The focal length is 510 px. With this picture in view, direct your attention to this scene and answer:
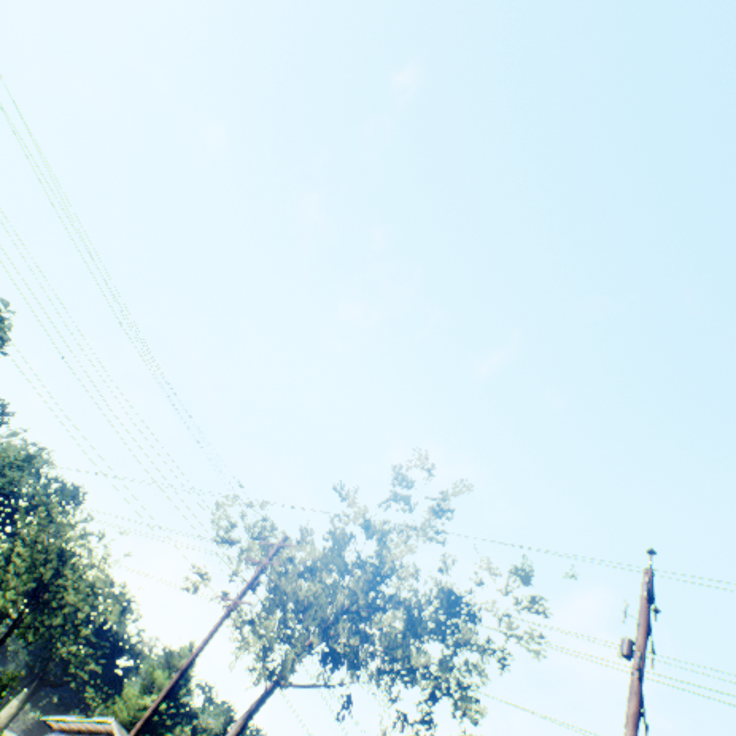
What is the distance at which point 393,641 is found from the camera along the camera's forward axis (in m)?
27.6

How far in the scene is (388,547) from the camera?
25296mm

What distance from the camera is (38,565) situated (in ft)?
197

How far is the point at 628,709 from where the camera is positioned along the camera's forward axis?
940 centimetres

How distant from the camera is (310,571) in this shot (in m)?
27.7

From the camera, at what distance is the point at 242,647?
21613mm

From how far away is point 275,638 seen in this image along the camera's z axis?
66.2 ft

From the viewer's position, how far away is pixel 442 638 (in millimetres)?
24996

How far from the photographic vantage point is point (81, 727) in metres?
33.3
